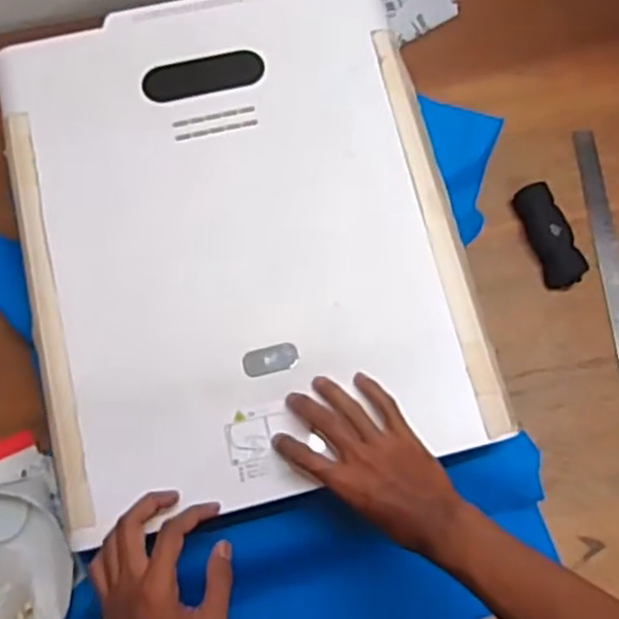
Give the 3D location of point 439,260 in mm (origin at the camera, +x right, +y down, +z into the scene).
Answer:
(123, -46, 701)

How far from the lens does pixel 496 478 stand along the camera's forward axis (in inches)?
29.49

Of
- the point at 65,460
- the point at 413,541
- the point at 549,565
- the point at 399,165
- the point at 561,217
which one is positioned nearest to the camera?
the point at 549,565

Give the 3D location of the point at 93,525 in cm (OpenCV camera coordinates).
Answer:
(-18.5, 18.6, 65.0)

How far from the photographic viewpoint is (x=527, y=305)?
86.7cm

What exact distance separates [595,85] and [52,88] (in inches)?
26.12

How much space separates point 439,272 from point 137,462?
1.065 feet

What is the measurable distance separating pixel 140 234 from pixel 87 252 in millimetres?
51

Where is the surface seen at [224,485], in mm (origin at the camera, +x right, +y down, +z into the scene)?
(-73, 153, 648)

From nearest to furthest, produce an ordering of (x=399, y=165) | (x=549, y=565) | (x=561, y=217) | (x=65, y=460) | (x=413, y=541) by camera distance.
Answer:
(x=549, y=565) < (x=413, y=541) < (x=65, y=460) < (x=399, y=165) < (x=561, y=217)

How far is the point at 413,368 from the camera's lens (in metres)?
0.685

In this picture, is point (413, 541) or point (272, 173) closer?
point (413, 541)

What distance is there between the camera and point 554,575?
19.52 inches

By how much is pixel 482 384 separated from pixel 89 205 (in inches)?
15.99

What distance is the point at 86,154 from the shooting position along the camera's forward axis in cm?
73.5

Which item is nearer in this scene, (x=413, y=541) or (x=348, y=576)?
(x=413, y=541)

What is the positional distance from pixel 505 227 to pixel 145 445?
1.620ft

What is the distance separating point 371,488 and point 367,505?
0.046 feet

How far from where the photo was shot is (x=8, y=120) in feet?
2.491

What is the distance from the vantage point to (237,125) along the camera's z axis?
75.1cm

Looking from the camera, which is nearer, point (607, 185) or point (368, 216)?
point (368, 216)

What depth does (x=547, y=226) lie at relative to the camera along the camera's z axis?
34.10 inches

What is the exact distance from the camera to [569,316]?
85.9 cm
